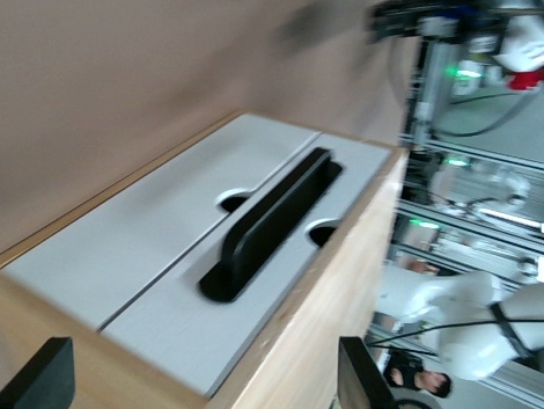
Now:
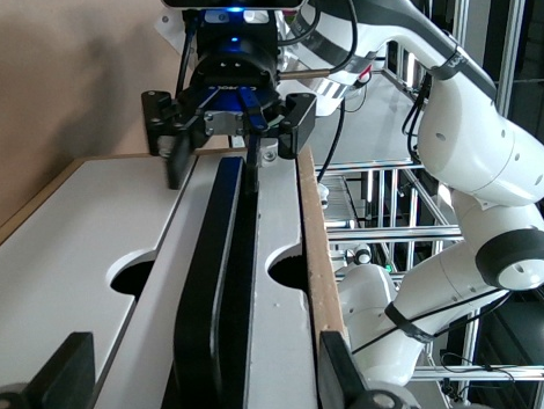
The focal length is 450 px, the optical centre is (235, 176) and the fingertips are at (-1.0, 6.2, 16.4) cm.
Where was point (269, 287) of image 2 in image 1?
[301, 238]
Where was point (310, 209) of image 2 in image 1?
[364, 200]
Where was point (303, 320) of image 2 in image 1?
[307, 260]
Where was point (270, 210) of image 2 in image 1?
[337, 192]
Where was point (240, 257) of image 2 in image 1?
[293, 215]
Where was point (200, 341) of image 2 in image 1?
[232, 244]
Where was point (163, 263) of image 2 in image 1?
[252, 201]
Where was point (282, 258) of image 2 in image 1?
[324, 226]
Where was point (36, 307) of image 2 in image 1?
[176, 202]
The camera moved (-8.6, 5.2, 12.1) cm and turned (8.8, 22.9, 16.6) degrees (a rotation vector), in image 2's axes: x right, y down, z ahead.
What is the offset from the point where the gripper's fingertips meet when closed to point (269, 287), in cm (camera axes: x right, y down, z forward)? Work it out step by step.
Match in image 1: (301, 238)
Lens distortion: small
Without the rotation = (301, 238) rotated by (-8.8, -22.9, -16.6) degrees = (146, 316)
Disparity in x = 146 − 269 = -123 px
Pixels from centre = 146 − 235 = -89 px
Depth = (focal length × move right − pixels from centre × move ahead) ÷ disparity = (450 × (-8.6) − (-89) × 12.1) ÷ (-123) = (-3870 − (-1076.9)) ÷ (-123) = -2793.1 ÷ (-123) = 22.7 cm
Right of the camera = (x − centre x) × depth ÷ focal length = (269 − 235) × 22.7 ÷ 450 = 1.7 cm
Down from the camera = (y − centre y) × depth ÷ focal length = (287 − 176) × 22.7 ÷ 450 = 5.6 cm
From the fingertips = (right, down, depth) − fingertips = (1.7, 5.6, 22.7) − (-1.0, 6.2, 16.4) = (2.7, -0.6, 6.3) cm
Between the fingers? no
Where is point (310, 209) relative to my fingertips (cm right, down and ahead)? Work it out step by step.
Match in image 1: (364, 200)
Lens distortion: small
Without the rotation = (364, 200) rotated by (-8.8, -22.9, -16.6) degrees = (195, 257)
Disparity in x = 195 − 310 = -115 px
Pixels from centre = 195 − 235 = -40 px
Depth = (focal length × move right − pixels from centre × move ahead) ÷ disparity = (450 × (-8.6) − (-40) × 12.1) ÷ (-115) = (-3870 − (-484)) ÷ (-115) = -3386 ÷ (-115) = 29.4 cm
Right of the camera = (x − centre x) × depth ÷ focal length = (310 − 235) × 29.4 ÷ 450 = 4.9 cm
Down from the camera = (y − centre y) × depth ÷ focal length = (209 − 176) × 29.4 ÷ 450 = 2.2 cm
From the fingertips = (right, down, depth) − fingertips = (4.9, 2.2, 29.4) − (-1.0, 6.2, 16.4) = (5.9, -4.0, 13.0) cm
Between the fingers? no
